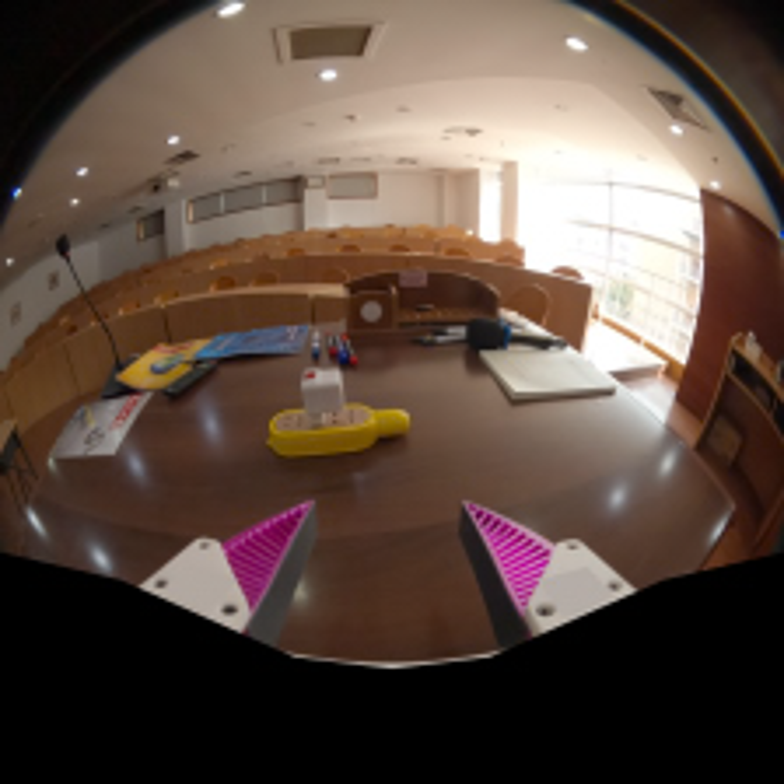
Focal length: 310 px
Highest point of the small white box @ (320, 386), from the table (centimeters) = 9.9
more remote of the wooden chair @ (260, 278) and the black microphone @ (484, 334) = wooden chair
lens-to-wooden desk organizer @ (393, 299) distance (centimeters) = 71.5
